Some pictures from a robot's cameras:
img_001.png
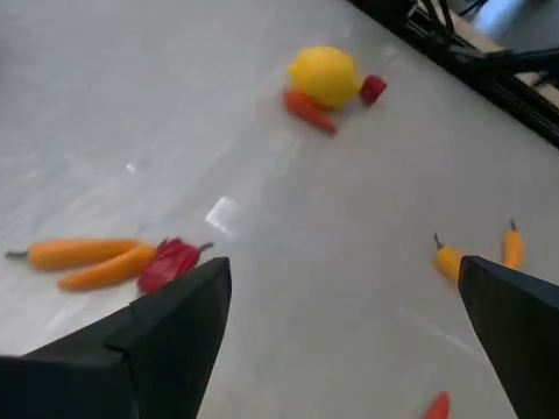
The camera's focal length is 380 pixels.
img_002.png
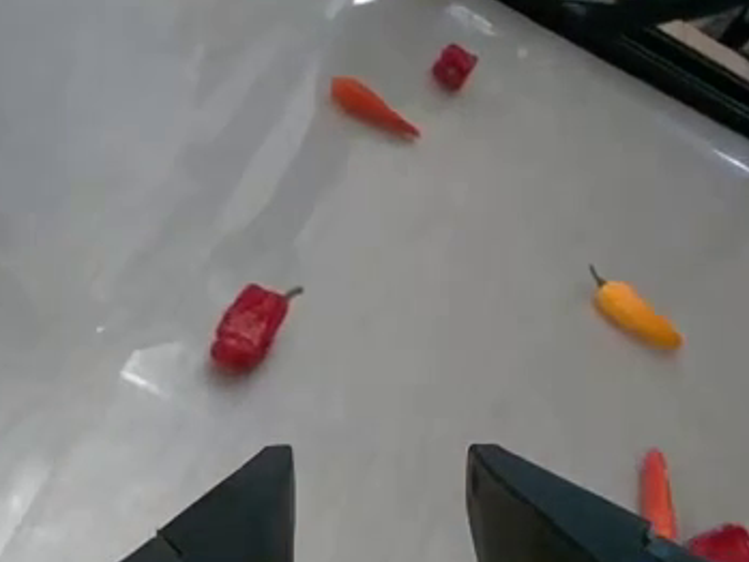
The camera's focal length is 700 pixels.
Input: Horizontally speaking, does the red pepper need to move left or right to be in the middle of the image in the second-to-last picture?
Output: Right
